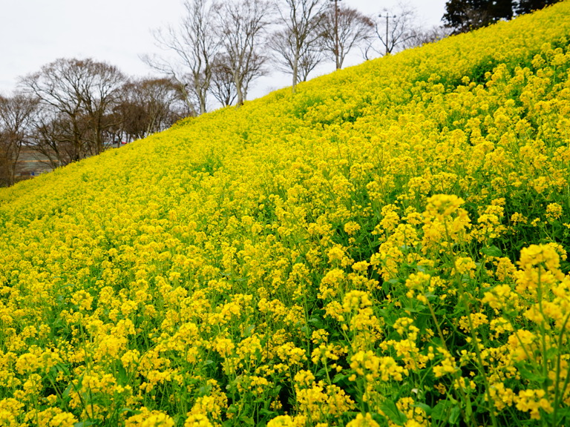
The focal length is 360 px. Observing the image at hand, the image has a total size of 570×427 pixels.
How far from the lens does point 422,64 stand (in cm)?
1298

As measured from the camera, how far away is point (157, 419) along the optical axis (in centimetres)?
187

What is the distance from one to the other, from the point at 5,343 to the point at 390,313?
16.3 ft

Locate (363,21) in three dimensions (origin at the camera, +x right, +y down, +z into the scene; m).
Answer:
(9.84, -24.60, 47.08)

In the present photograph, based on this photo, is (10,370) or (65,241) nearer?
(10,370)

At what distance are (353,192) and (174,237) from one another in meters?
3.28

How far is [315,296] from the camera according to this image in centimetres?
390

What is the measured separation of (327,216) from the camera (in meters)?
5.23

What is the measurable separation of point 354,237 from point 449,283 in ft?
4.92

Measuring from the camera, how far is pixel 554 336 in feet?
7.19

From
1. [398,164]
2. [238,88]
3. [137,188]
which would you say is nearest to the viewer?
[398,164]

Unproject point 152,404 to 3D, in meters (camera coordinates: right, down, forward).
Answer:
(-1.12, 1.61, 2.91)

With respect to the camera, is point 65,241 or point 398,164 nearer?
point 398,164

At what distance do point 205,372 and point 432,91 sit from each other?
380 inches

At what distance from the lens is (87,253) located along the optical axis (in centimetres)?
697

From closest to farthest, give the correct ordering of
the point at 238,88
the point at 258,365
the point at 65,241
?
1. the point at 258,365
2. the point at 65,241
3. the point at 238,88

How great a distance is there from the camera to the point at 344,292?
11.4ft

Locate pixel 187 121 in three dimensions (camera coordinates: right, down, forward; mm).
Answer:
(-7840, -7305, 27828)

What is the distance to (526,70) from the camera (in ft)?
25.6

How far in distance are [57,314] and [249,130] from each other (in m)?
10.7

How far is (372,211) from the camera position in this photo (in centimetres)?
494

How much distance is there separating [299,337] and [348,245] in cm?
148

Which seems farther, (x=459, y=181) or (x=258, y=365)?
(x=459, y=181)
